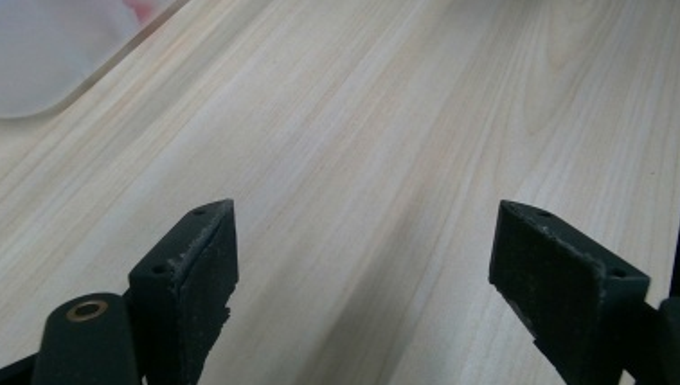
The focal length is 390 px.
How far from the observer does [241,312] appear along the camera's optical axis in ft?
0.40

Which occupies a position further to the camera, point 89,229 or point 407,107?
point 407,107

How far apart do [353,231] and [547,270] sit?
0.234 feet

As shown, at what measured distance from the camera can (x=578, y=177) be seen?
0.16 m

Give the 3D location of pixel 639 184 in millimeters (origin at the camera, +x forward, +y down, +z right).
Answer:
(165, -3, 125)

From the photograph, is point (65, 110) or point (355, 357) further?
point (65, 110)

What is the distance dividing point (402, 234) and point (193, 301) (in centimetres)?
8.6

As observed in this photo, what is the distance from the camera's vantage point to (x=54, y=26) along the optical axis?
11.7 centimetres

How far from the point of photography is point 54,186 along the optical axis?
131mm

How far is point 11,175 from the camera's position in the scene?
131 mm

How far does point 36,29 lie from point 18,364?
101 mm

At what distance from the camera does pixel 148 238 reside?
12.8 centimetres

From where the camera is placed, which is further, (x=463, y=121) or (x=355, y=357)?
(x=463, y=121)

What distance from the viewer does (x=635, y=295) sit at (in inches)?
2.55

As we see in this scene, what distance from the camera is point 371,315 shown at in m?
0.13

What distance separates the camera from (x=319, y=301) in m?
0.13

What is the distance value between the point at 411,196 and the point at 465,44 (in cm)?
8.7

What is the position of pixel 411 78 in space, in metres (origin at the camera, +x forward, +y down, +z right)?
(0.173, -0.050, 0.031)

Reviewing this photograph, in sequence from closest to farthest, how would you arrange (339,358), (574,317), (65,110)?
1. (574,317)
2. (339,358)
3. (65,110)

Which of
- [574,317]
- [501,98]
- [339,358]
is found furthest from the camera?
[501,98]

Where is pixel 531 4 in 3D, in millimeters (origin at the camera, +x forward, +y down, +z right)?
(205, -97, 99)

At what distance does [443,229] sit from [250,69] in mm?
101

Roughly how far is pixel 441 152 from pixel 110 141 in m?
0.13
